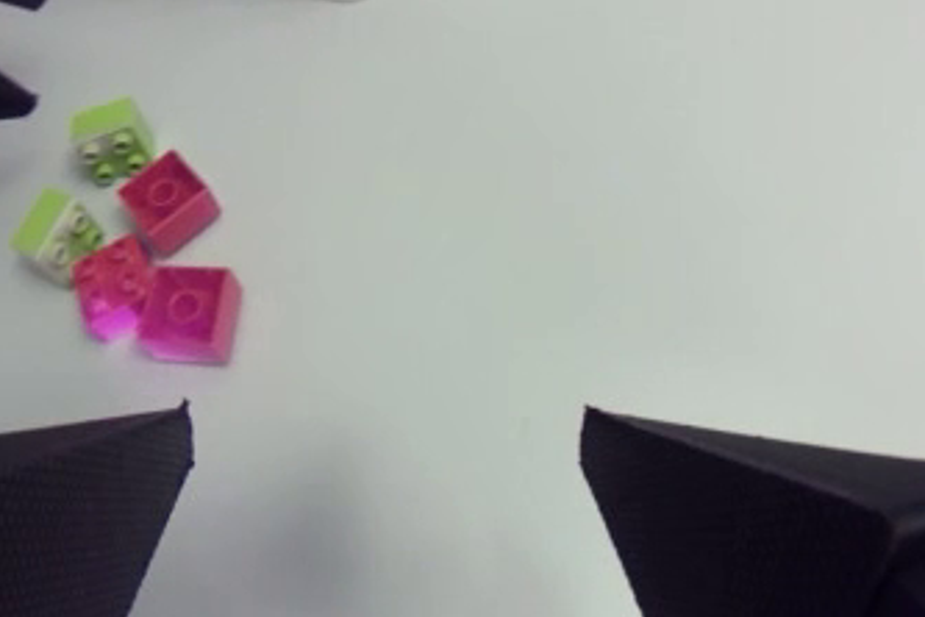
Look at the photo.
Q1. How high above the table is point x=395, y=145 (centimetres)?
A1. 0.0 cm

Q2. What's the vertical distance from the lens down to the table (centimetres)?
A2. 22.2 cm

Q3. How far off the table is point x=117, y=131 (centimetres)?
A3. 2.9 cm

